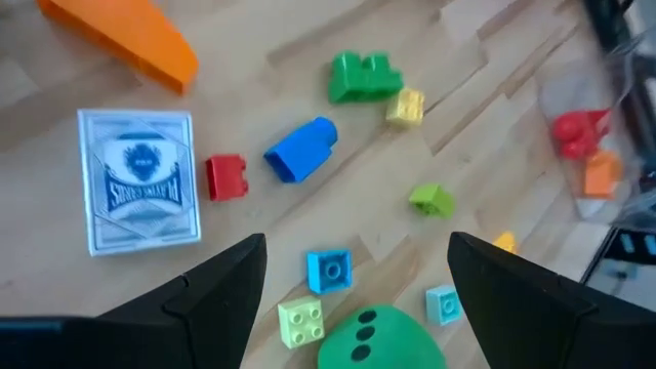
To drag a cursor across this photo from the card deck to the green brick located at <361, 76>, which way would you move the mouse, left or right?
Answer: right
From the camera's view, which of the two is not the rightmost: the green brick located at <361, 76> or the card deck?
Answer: the card deck
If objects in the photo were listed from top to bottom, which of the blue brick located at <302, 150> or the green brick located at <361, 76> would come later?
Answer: the blue brick
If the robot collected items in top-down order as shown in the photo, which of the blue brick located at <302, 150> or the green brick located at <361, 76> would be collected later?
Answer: the blue brick
